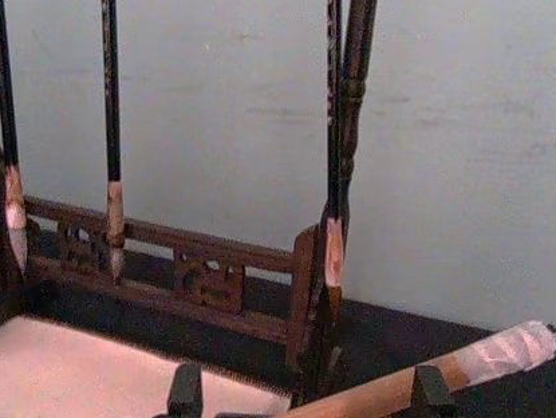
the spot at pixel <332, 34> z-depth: 24.9 cm
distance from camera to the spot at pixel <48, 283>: 46.5 cm
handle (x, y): <354, 407>
